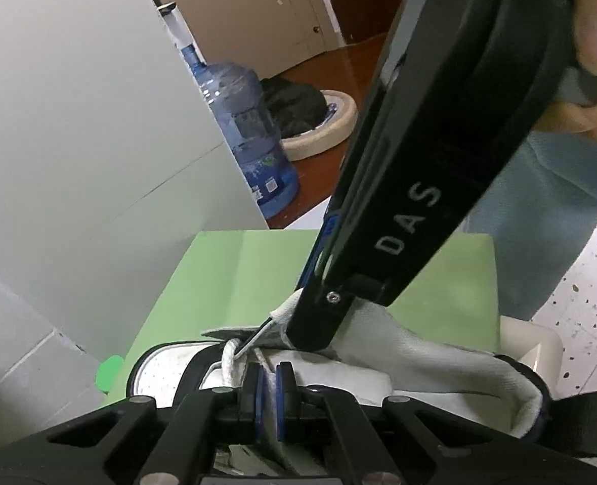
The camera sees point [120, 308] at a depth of 39.6 cm.
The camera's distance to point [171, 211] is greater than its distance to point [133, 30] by 10.7 cm.
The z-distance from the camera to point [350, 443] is 7.2 cm.
